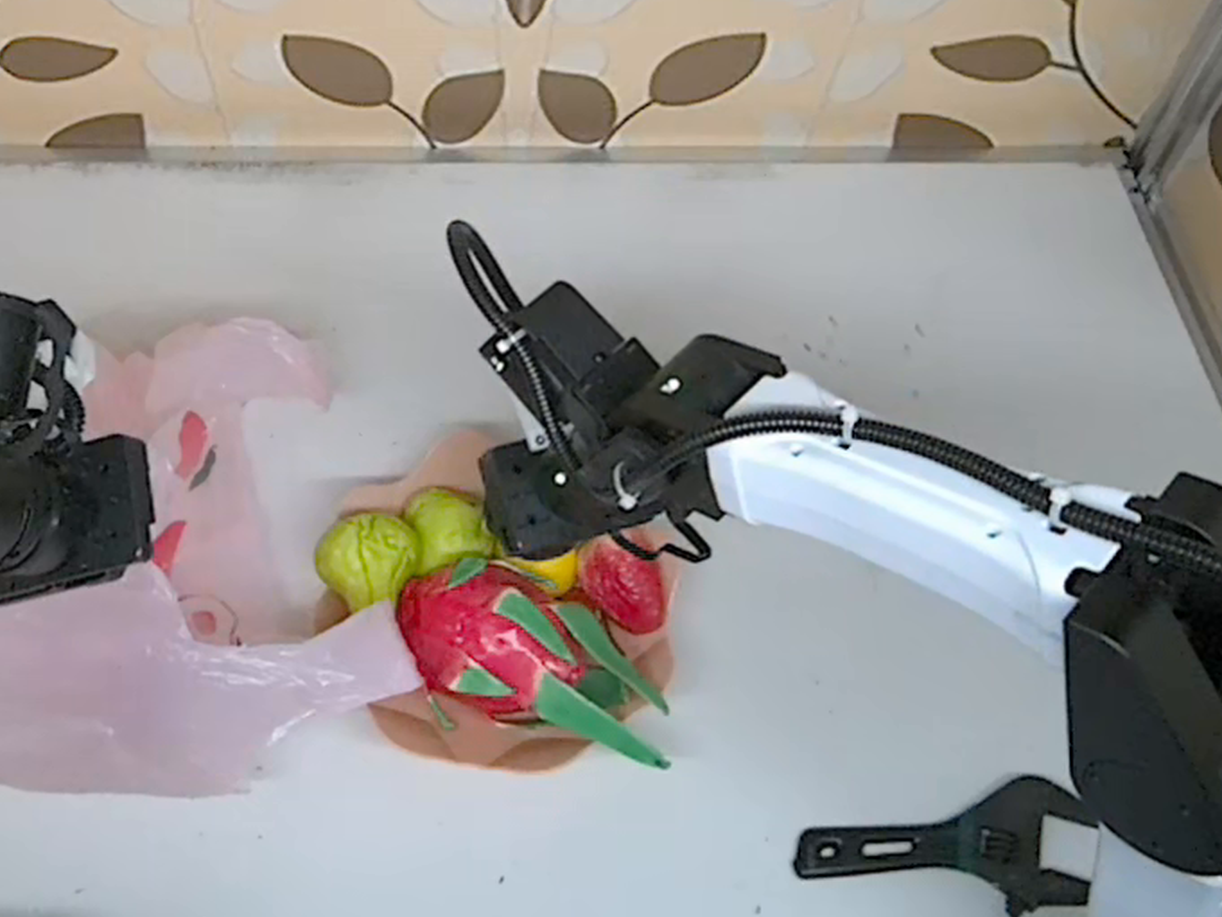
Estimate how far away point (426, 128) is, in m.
1.252
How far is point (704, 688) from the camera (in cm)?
92.2
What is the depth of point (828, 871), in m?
0.838
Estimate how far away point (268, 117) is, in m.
1.229
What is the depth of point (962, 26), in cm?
115.5
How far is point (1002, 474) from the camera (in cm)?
53.1
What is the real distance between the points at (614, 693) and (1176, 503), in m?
0.392
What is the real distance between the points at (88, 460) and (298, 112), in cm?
62.9
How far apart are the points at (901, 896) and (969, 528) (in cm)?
41.6
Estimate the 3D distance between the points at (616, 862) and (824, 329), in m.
0.473
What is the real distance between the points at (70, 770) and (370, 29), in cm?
65.2
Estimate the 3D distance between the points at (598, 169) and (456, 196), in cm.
13.9
